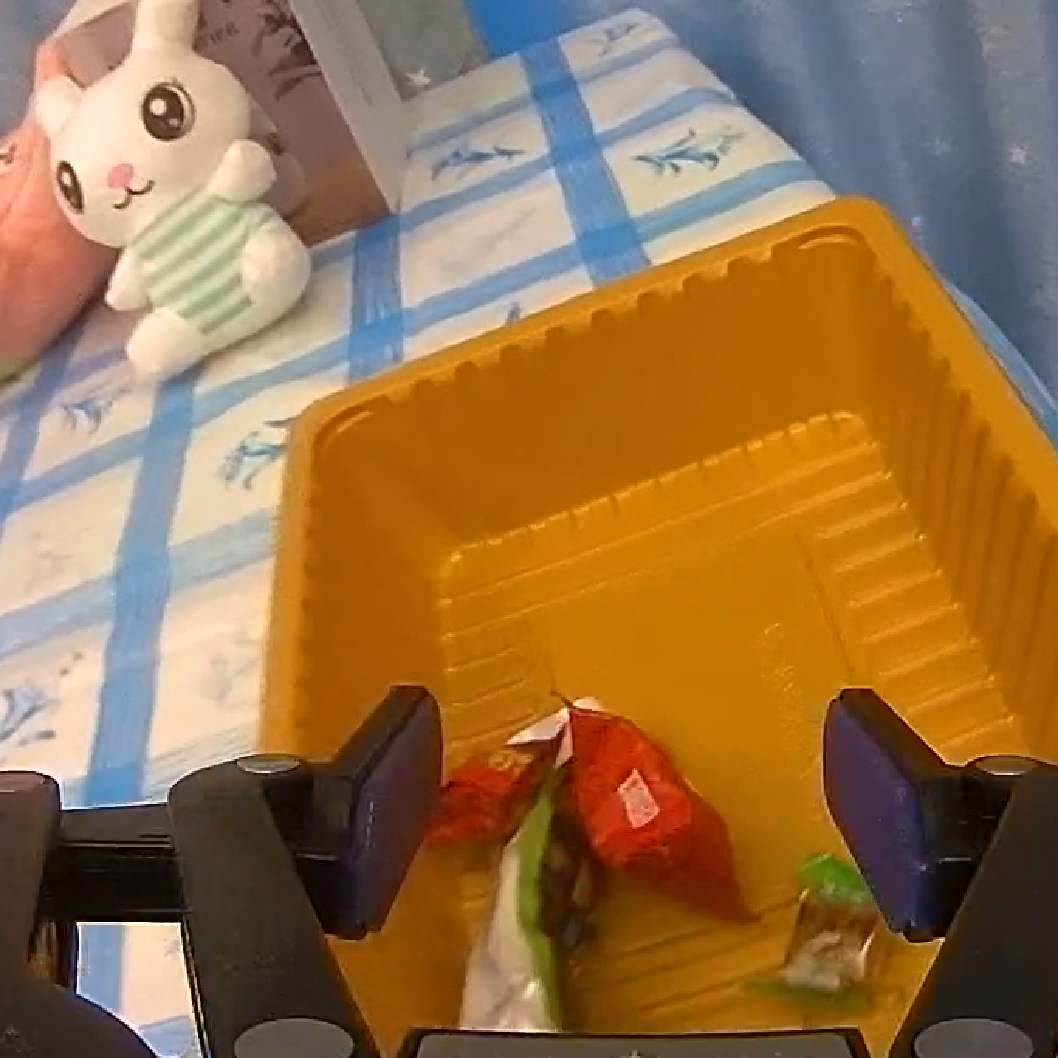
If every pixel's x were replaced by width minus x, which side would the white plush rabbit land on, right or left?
right
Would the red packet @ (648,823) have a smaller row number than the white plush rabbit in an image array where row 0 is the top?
no
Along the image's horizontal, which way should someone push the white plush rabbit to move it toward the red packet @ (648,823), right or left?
right
